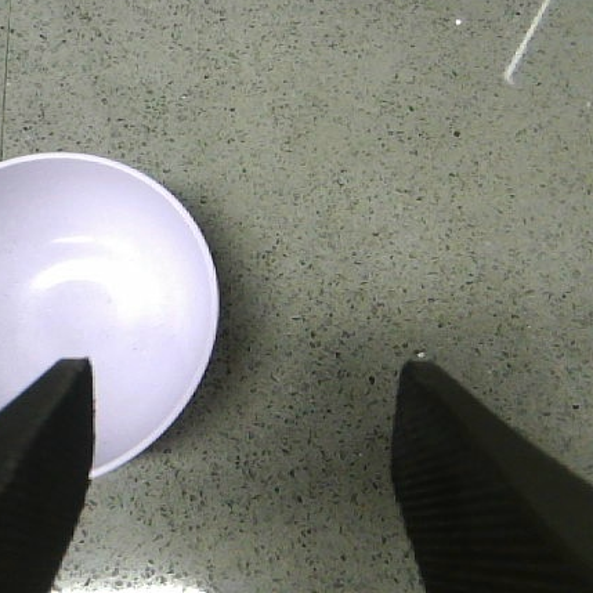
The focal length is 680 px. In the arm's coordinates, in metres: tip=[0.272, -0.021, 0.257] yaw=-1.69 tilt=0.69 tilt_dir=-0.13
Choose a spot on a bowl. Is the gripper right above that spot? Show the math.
Bowl: at (44, 304)
Spot straight below the gripper: (233, 444)
Gap right in the picture ≈ -0.087 m
Gap up in the picture ≈ 0.059 m
Picture right, in the arm's axes = (cos(yaw), sin(yaw)) = (cos(-1.69), sin(-1.69)) = (-0.119, -0.993)
Picture up, in the arm's axes = (-sin(yaw), cos(yaw)) = (0.993, -0.119)
Move = gap right * picture right + gap up * picture up = -0.087 * (-0.119, -0.993) + 0.059 * (0.993, -0.119) = (0.069, 0.079) m
New position = tip + move = (0.272, -0.021) + (0.069, 0.079) = (0.341, 0.058) m
Length of the move = sqrt(0.069^2 + 0.079^2) = 0.105 m
Lined up (within 0.02 m)? 0.105 >= 0.02, so no
